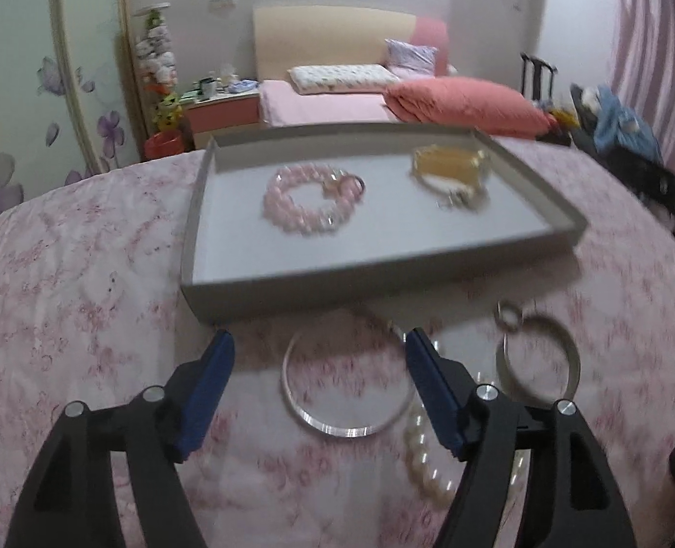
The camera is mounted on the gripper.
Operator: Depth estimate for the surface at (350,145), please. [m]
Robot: 0.306
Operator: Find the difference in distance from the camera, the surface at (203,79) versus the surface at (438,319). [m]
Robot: 1.368
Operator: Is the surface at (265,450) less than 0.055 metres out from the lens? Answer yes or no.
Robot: No.
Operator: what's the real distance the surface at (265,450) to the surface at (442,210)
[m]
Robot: 0.227
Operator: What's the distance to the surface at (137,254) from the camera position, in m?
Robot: 0.196
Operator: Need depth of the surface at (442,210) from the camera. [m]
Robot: 0.249
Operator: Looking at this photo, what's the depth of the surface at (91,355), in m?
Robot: 0.135
